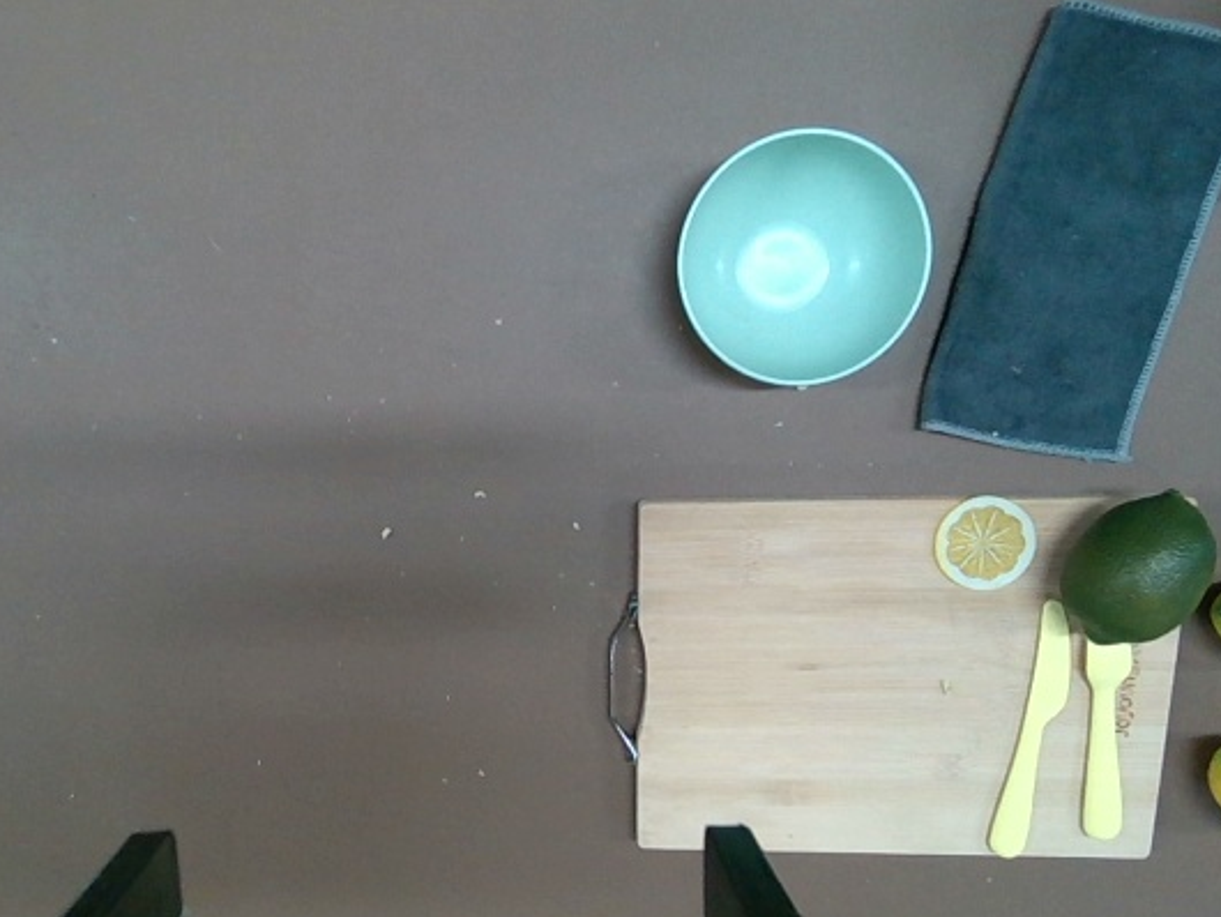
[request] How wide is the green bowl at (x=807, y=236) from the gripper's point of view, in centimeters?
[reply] 13.2
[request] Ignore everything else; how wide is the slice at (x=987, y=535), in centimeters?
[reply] 5.9
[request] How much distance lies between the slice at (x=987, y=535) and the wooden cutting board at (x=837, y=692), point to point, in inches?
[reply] 5.2
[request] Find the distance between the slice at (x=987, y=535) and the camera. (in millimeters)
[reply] 532
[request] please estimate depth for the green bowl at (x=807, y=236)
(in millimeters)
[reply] 509
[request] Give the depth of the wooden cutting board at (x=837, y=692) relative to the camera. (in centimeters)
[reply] 56.3
